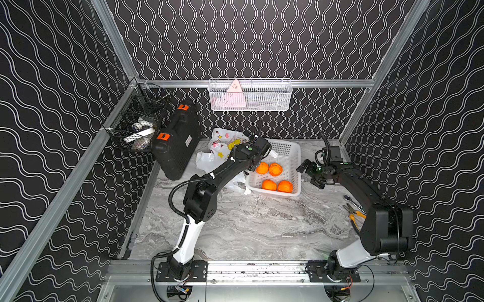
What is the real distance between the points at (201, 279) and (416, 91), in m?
1.11
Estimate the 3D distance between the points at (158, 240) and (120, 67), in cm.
80.0
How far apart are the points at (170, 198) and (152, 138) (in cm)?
35.6
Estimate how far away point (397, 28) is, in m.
0.78
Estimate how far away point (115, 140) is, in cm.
74.8
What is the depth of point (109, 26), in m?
0.75
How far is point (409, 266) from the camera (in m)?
0.75
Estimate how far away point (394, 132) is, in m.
0.83
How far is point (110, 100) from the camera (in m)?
0.78
